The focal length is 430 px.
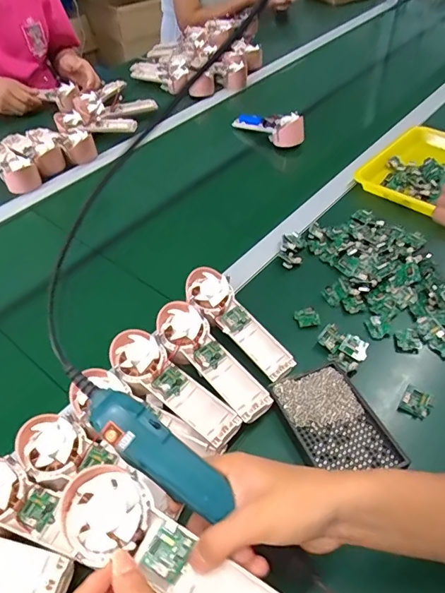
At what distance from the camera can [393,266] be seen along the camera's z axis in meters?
0.601

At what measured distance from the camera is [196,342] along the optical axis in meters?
0.540

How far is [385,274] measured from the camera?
1.933ft

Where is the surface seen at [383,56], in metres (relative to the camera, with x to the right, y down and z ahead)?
(0.564, -0.842, 1.504)

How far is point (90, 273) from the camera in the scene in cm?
68.2

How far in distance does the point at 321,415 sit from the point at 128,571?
0.844 feet

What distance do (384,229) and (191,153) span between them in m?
0.611

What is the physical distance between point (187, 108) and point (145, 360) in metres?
0.766

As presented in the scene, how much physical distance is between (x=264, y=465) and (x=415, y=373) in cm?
27.9

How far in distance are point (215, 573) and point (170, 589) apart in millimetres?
32

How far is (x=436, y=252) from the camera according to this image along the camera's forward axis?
66.5 cm

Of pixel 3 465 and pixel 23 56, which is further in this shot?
pixel 23 56

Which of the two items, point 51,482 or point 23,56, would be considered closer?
point 51,482

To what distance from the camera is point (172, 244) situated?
1240mm

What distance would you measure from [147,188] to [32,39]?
1.554 feet

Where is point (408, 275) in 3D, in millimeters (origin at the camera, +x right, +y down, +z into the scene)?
(254, -28, 586)

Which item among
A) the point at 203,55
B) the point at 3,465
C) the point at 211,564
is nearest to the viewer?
the point at 211,564

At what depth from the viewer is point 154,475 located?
0.326 meters

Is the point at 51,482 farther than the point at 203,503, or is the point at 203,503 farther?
the point at 51,482

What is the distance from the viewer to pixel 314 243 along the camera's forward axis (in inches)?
26.43

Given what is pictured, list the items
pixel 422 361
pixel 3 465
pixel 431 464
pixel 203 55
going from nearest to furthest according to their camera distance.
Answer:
pixel 3 465
pixel 431 464
pixel 422 361
pixel 203 55

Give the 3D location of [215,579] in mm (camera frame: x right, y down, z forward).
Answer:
(-5, 198, 300)

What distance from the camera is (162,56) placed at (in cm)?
116.5
